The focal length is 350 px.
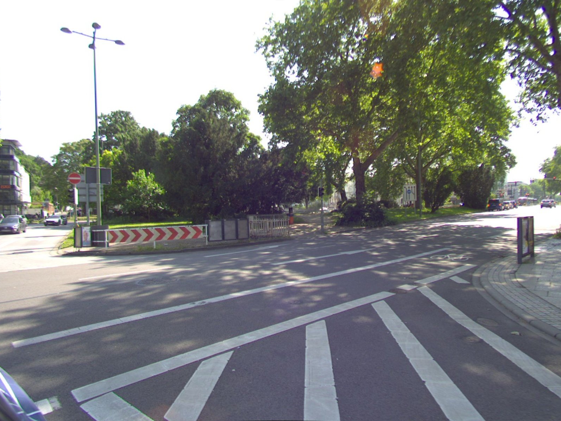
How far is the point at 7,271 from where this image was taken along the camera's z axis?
32.2 feet

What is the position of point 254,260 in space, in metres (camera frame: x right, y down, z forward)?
(-0.73, 1.38, 9.91)

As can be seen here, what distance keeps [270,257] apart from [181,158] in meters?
18.6

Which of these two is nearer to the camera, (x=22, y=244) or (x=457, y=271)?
(x=457, y=271)

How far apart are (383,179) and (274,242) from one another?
5295cm

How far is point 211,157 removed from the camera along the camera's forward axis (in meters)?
26.2

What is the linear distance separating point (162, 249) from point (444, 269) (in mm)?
10795

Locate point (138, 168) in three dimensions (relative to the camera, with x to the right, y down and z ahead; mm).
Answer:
(-18158, -5168, 44700)

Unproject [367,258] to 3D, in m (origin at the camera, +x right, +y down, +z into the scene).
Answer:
(2.50, 1.32, 10.06)

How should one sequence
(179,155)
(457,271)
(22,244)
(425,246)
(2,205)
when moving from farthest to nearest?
(2,205) → (179,155) → (22,244) → (425,246) → (457,271)

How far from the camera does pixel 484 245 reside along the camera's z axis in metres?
12.4

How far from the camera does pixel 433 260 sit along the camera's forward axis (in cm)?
938

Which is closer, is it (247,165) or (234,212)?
(234,212)

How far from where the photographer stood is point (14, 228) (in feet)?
101

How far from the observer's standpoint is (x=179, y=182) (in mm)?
25497

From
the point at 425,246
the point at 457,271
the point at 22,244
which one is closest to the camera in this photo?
the point at 457,271

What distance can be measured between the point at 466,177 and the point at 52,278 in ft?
215

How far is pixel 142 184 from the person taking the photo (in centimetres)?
4171

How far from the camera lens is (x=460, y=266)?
844 centimetres

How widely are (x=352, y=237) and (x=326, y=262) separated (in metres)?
8.23

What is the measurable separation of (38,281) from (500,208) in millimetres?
62062

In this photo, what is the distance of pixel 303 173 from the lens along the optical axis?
3196 centimetres

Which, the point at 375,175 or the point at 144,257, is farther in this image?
the point at 375,175
